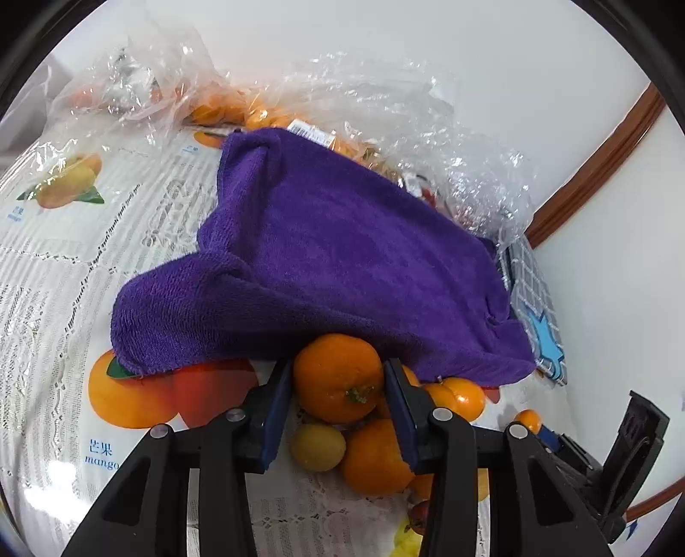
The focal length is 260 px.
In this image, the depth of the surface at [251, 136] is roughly 166 millimetres.
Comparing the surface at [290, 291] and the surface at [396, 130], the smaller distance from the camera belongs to the surface at [290, 291].
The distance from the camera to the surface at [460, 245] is 332 millimetres.
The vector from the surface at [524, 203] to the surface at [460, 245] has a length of 158 millimetres.
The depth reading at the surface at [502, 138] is 379 millimetres.
